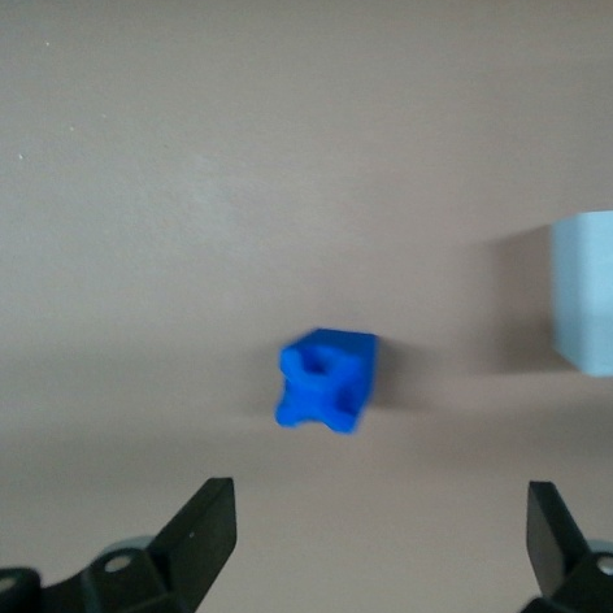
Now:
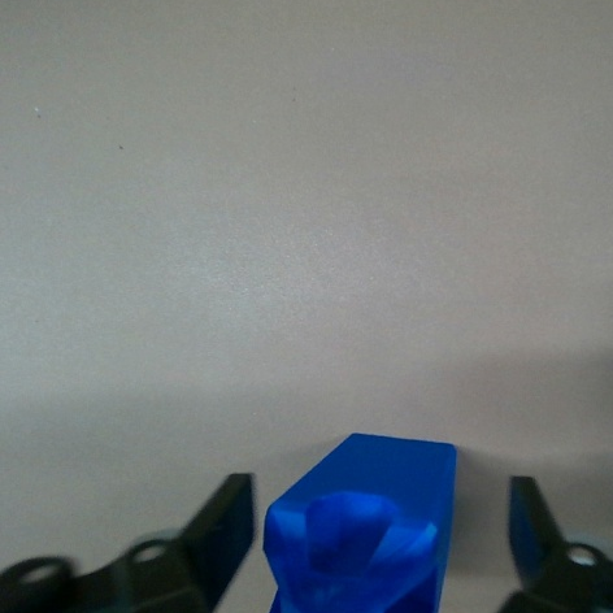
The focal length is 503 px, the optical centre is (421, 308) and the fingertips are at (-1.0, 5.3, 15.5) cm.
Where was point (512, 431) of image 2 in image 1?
[408, 326]
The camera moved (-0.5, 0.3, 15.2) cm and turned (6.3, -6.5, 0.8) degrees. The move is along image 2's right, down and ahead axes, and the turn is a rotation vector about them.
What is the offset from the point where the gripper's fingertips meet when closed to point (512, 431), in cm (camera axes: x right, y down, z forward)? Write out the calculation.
In image 1: (408, 326)
Lens distortion: small
With the camera's turn undone = (408, 326) rotated by (-6.3, 6.5, -0.8) degrees = (466, 382)
Disparity in y = 382 - 431 = -49 px
Pixels from centre = 382 - 308 = 74 px
Depth = (focal length * move down - pixels from centre * move ahead) / disparity = (503 * 0.3 - 74 * 15.2) / (-49) = (150.9 - 1124.8) / (-49) = -973.9 / (-49) = 19.9 cm
Right of the camera = (x - centre x) * depth / focal length = (512 - 421) * 19.9 / 503 = 3.6 cm
Down from the camera = (y - centre y) * depth / focal length = (431 - 308) * 19.9 / 503 = 4.9 cm
Offset = (right, down, depth) - fingertips = (3.6, 4.9, 19.9) - (-1.0, 5.3, 15.5) = (4.6, -0.4, 4.4) cm
Between the fingers? no
